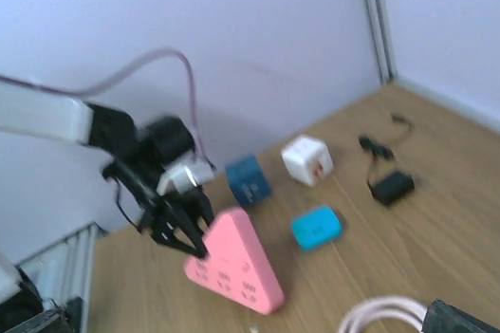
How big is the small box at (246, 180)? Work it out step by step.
Real size ≈ 8.3 cm
Edges: (237, 160), (257, 203)
Size in the image = √((257 − 237)² + (203 − 160)²) = 47 px
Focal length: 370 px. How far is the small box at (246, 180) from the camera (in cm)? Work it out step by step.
Distance = focal length × real size ÷ size in the image = 370 × 8.3 ÷ 47 = 65.3 cm
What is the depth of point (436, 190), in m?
0.511
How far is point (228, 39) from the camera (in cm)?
68.8
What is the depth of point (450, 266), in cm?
42.4
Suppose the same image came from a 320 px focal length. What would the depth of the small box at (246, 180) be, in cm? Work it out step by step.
Distance = focal length × real size ÷ size in the image = 320 × 8.3 ÷ 47 = 56.5 cm
